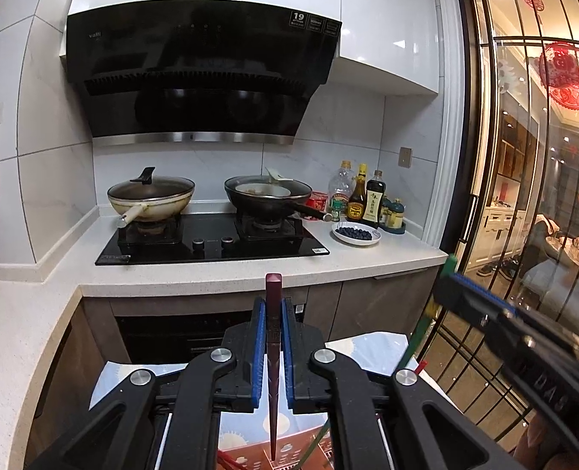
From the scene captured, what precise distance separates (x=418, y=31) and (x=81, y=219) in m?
1.588

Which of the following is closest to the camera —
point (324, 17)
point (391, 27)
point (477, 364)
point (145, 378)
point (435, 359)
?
point (145, 378)

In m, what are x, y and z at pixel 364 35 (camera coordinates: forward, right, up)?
(0.710, 0.280, 0.707)

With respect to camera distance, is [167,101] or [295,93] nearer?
[167,101]

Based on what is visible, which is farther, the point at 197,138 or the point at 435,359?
the point at 435,359

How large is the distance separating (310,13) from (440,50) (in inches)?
25.48

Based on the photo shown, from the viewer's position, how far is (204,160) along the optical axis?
1086mm

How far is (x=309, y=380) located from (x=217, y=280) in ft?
2.063

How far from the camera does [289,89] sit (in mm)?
877

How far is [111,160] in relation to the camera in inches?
36.72

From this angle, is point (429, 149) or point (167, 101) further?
point (429, 149)

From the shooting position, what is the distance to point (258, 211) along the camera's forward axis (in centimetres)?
89.2

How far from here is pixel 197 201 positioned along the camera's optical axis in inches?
44.91

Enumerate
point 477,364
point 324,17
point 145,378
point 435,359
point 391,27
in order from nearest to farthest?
point 145,378 < point 324,17 < point 391,27 < point 477,364 < point 435,359

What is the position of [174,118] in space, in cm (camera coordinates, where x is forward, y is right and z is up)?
(89.3, -44.7, 45.9)

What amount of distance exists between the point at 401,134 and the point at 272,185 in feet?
2.492

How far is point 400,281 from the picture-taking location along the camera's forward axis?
932 millimetres

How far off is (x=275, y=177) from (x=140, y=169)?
62.1 centimetres

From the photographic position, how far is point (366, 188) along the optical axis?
1122 mm

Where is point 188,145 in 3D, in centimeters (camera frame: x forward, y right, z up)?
(103.5, -43.4, 39.0)

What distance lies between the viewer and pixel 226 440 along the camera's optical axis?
315 millimetres

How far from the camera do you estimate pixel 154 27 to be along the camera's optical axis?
511 mm

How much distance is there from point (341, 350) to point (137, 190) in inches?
29.93
